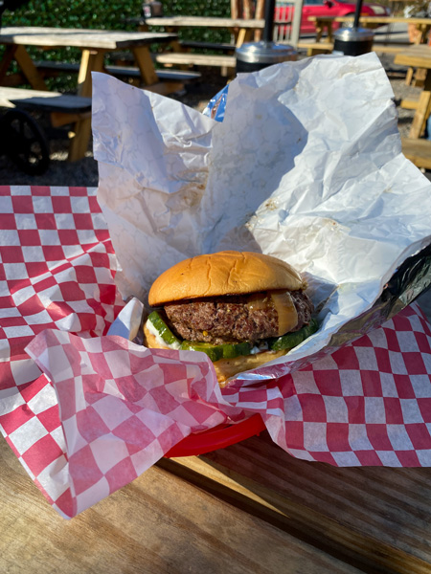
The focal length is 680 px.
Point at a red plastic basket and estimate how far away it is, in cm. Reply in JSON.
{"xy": [217, 437], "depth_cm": 40.0}
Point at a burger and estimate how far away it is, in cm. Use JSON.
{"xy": [230, 310], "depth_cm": 49.3}
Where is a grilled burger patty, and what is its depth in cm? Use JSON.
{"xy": [232, 318], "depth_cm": 49.0}
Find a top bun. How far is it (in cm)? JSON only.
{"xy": [223, 277], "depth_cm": 49.0}
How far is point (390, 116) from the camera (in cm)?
53.8
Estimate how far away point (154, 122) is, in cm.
55.9
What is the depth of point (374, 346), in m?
0.47
